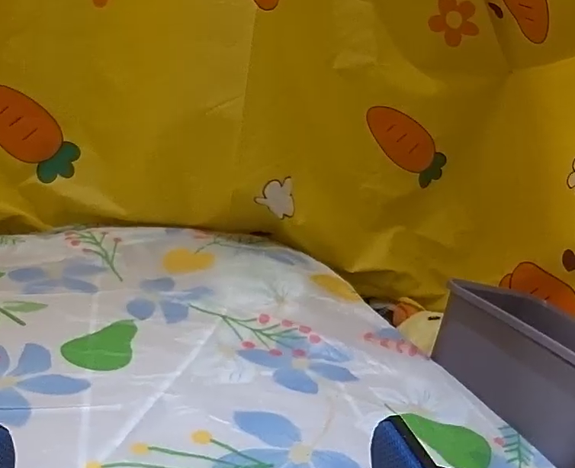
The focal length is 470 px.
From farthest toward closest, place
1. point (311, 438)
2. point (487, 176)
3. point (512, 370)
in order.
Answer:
point (487, 176), point (512, 370), point (311, 438)

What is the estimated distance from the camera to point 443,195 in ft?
2.523

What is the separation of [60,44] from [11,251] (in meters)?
0.273

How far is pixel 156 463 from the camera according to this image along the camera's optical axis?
24.0 centimetres

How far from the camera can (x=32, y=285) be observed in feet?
1.385

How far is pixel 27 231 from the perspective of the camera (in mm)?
546

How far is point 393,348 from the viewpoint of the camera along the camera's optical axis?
17.83 inches

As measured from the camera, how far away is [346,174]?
70.3 centimetres

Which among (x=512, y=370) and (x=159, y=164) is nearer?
(x=512, y=370)

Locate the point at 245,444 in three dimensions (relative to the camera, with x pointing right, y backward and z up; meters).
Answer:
(-0.023, -0.276, -0.134)

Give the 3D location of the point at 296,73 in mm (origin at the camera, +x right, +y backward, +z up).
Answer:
(18, -604, 216)

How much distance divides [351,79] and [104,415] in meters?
0.581

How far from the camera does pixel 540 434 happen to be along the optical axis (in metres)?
0.329

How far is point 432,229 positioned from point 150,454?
64.5 centimetres

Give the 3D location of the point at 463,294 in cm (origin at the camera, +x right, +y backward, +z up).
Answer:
(17.1, -42.4, -5.2)

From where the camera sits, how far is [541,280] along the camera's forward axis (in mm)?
639

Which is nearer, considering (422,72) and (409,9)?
(409,9)

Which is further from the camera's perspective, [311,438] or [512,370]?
[512,370]

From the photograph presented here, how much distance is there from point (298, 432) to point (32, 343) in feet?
0.739

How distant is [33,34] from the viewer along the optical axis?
49.1cm

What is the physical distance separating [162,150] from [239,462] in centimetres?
40.6

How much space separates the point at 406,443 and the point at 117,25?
56.6cm

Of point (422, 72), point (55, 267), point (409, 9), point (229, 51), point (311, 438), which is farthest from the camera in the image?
point (422, 72)
